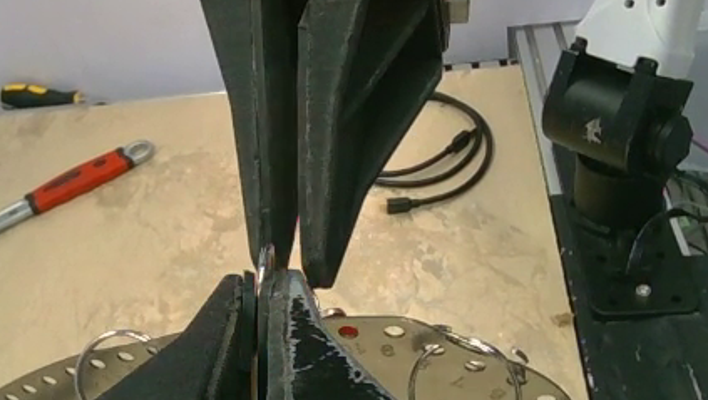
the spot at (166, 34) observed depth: 82.6 centimetres
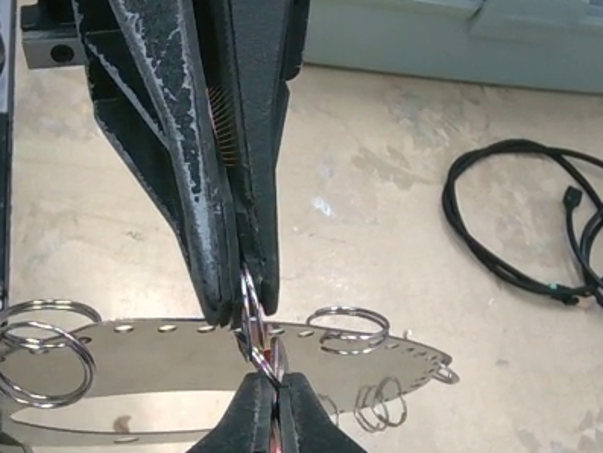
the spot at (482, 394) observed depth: 50.9 centimetres
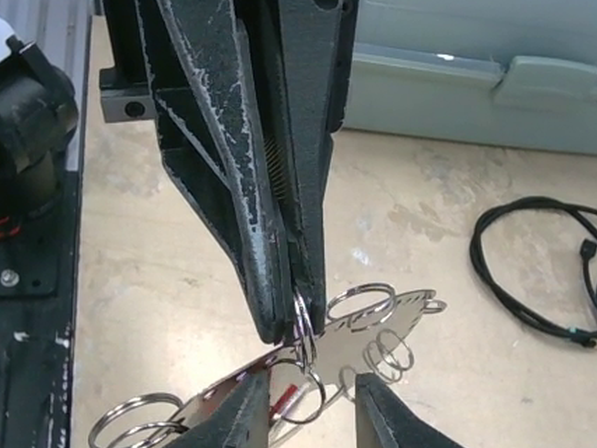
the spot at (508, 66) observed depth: 58.4 centimetres
